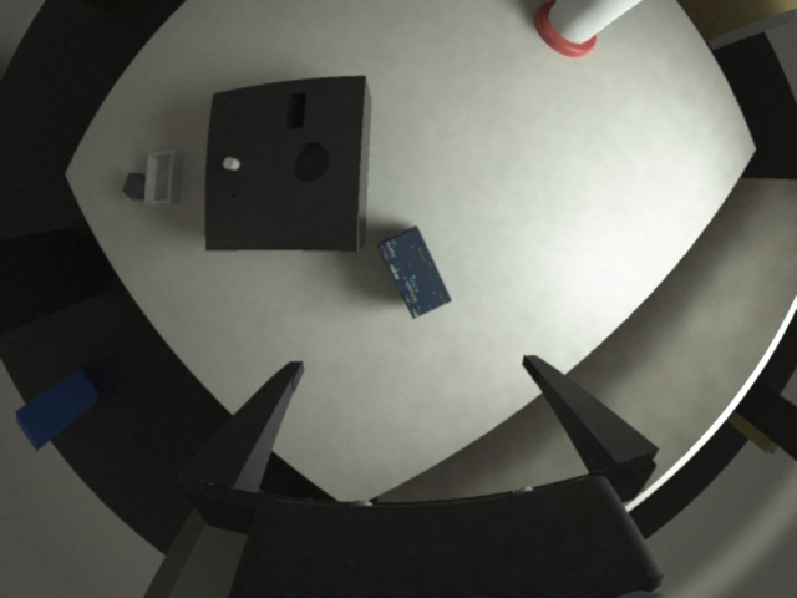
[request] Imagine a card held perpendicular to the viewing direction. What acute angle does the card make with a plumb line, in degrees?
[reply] 75
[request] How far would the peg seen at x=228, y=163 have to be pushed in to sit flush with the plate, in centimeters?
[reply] 1.3
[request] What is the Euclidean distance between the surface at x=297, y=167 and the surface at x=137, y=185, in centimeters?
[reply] 25.3
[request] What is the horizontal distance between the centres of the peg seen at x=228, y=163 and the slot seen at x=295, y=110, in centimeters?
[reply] 8.0
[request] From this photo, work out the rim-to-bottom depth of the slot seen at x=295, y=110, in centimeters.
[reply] 3.5
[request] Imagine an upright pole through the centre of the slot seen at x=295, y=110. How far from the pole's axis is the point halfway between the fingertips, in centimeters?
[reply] 19.9
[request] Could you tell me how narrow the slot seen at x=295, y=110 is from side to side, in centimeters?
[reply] 1.8
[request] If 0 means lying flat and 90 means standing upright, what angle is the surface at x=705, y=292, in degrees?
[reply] 90
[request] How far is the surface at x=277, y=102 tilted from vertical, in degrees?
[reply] 90
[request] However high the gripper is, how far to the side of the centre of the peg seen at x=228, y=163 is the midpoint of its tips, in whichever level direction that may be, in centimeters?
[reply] 20.8
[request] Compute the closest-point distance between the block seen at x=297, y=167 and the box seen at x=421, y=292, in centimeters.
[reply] 1.6
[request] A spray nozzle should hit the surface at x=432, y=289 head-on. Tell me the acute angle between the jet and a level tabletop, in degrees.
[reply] 90
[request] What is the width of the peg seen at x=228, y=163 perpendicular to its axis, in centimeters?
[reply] 1.1
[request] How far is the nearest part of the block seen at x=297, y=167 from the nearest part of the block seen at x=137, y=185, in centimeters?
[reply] 14.9
